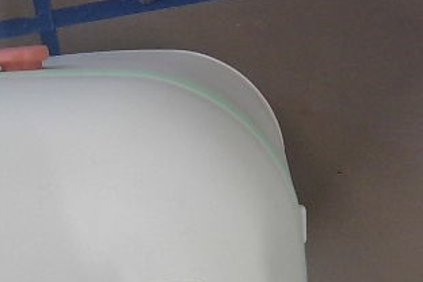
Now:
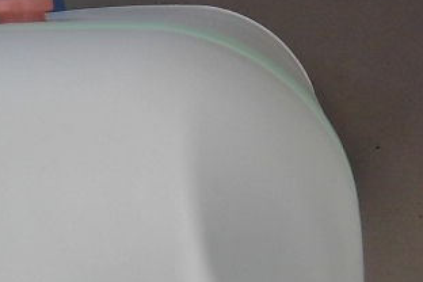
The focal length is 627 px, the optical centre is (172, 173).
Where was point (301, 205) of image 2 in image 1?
[247, 214]
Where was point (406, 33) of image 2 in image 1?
[360, 71]
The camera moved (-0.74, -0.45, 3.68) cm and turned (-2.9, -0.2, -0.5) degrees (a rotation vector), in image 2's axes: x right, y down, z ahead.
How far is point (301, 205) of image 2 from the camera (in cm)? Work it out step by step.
Match in image 1: (247, 214)
Lens distortion: small
Corrected for the turn = (247, 214) rotated by (2.9, 0.2, 0.5) degrees = (249, 183)
Disparity in x = 249 - 301 = -52 px
Pixels from centre = 249 - 172 = 77 px
Depth = (focal length · move right - pixels from centre · move ahead) / disparity = (627 · (-0.74) - 77 · 3.68) / (-52) = (-463.98 - 283.36) / (-52) = -747.34 / (-52) = 14.4 cm
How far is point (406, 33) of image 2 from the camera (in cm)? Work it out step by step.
Match in image 1: (360, 71)
Lens distortion: small
Corrected for the turn = (360, 71) rotated by (2.9, 0.2, 0.5) degrees = (365, 40)
Disparity in x = 365 - 406 = -41 px
Pixels from centre = 365 - 172 = 193 px
Depth = (focal length · move right - pixels from centre · move ahead) / disparity = (627 · (-0.74) - 193 · 3.68) / (-41) = (-463.98 - 710.24) / (-41) = -1174.22 / (-41) = 28.6 cm
